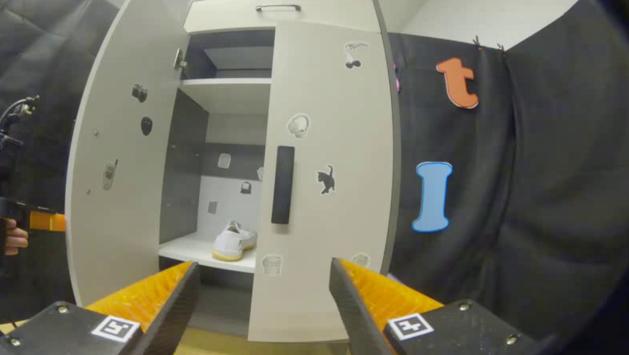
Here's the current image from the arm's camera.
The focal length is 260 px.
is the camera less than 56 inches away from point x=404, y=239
Yep
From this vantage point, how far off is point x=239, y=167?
Roughly 30.1 inches.
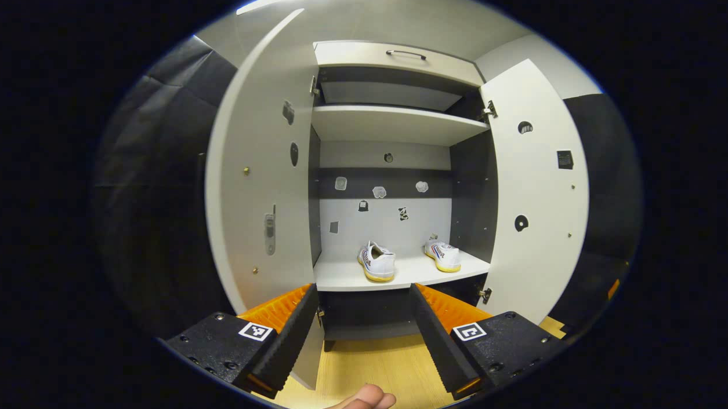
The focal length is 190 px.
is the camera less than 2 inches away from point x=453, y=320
Nope
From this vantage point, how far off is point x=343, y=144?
Roughly 24.3 inches.
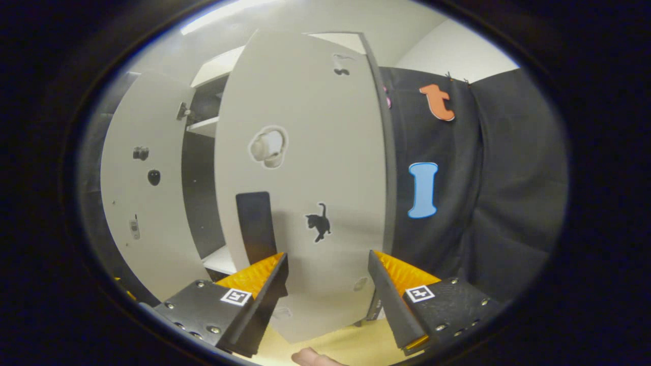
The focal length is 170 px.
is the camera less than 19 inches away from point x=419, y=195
Nope
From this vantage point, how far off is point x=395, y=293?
Roughly 2.8 inches.
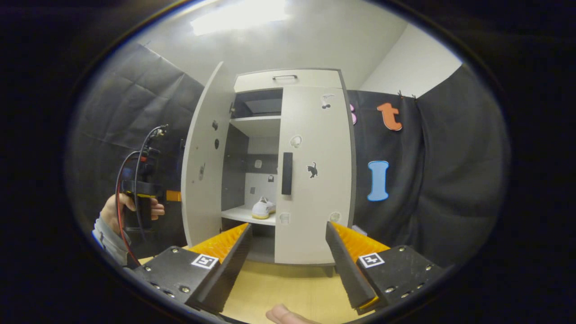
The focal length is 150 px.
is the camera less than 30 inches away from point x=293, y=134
Yep
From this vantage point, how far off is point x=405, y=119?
Roughly 32.2 inches.
